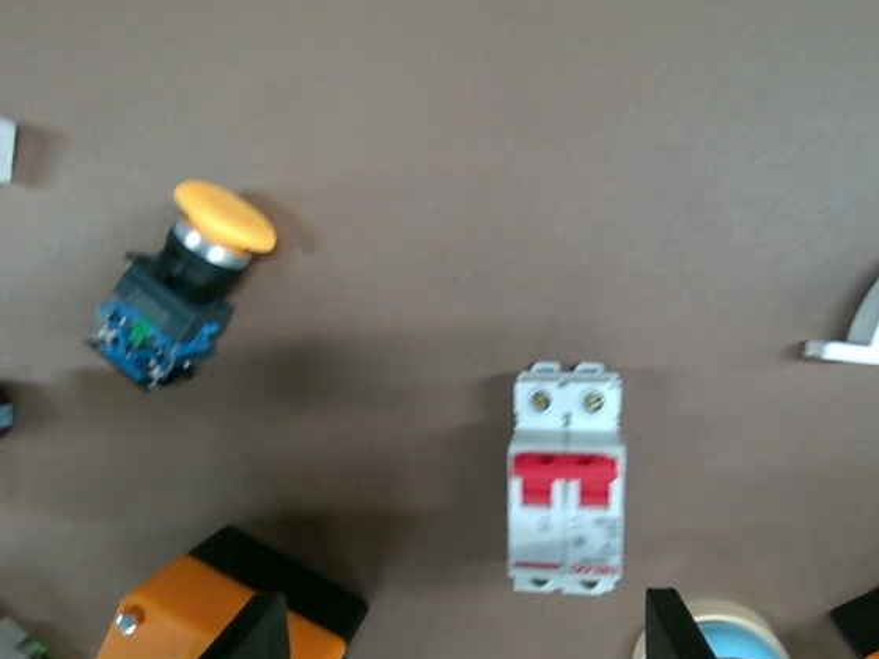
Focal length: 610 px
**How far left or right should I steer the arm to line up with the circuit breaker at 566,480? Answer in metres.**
right 0.029

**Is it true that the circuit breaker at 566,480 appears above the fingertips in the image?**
yes

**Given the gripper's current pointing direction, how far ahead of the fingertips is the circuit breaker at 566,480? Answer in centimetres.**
2.4

